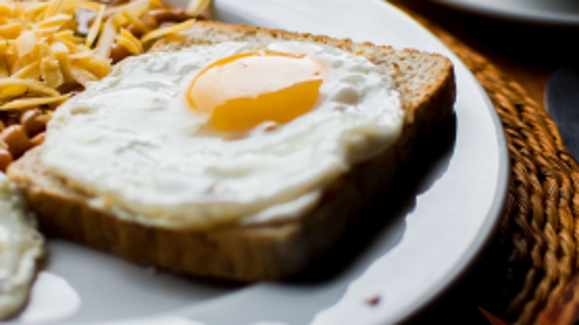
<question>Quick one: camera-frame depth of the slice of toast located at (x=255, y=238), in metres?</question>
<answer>Approximately 0.409 metres</answer>
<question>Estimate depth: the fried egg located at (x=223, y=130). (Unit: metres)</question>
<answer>Approximately 0.446 metres</answer>
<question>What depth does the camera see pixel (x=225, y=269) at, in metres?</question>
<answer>Approximately 0.418 metres</answer>
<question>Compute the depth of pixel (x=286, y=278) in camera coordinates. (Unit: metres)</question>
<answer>Approximately 0.412 metres</answer>
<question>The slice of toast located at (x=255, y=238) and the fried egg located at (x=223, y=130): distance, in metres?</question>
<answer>Approximately 0.045 metres</answer>
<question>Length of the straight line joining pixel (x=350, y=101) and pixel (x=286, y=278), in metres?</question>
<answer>Approximately 0.066 metres</answer>
